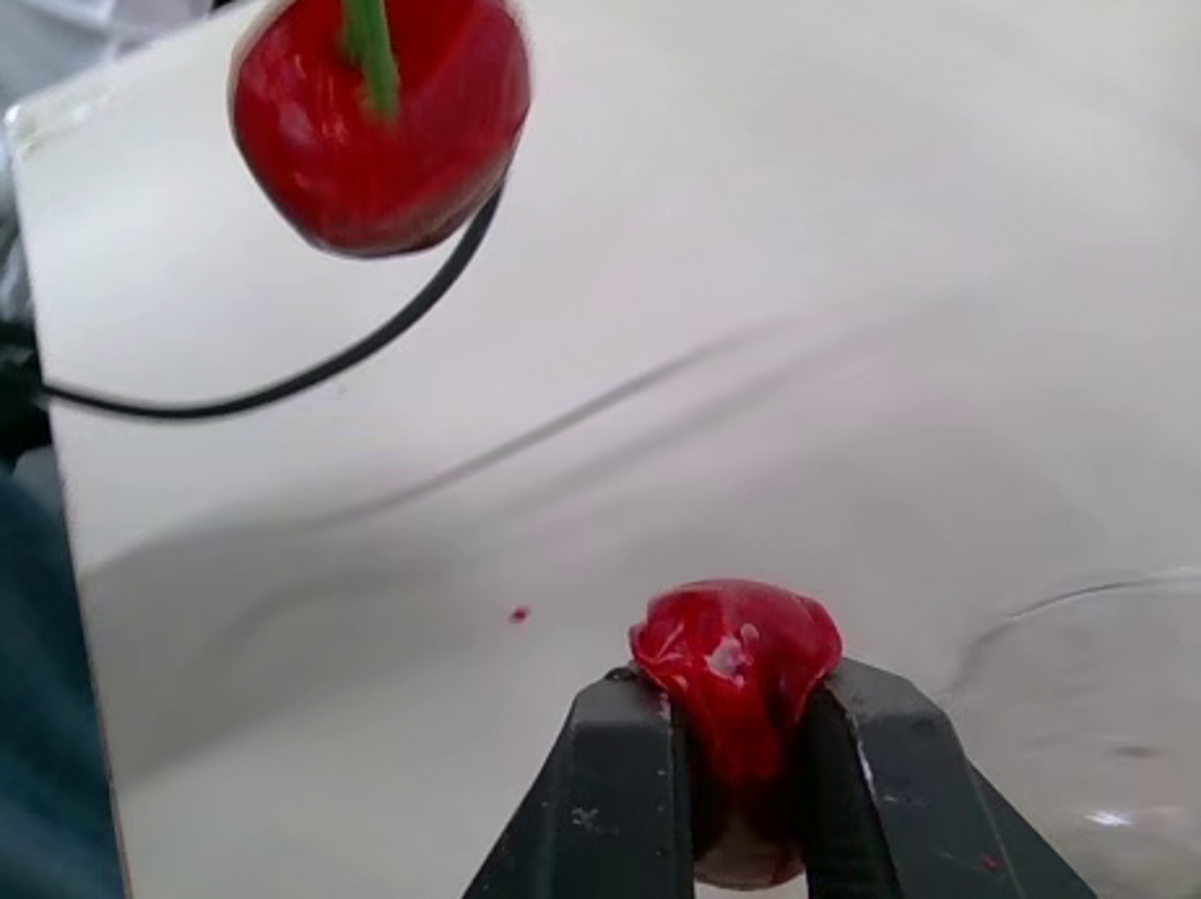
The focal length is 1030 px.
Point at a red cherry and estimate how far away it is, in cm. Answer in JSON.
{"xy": [370, 185], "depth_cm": 9.8}
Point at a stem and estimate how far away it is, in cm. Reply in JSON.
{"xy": [383, 63], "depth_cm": 9.4}
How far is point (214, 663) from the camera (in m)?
0.299
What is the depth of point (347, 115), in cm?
9.5
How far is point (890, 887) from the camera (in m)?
0.064
